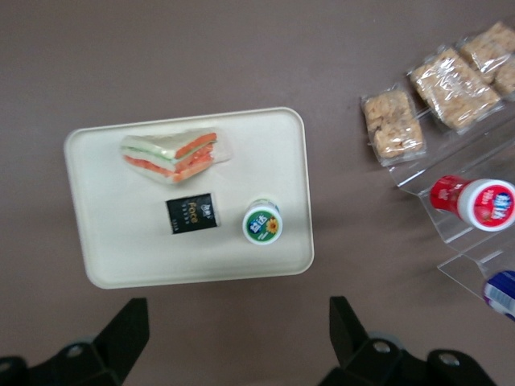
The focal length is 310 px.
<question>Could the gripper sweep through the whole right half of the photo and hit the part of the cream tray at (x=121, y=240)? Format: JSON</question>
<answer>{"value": "no"}</answer>
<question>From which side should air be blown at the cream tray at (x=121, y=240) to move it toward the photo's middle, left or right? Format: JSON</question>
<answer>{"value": "left"}</answer>
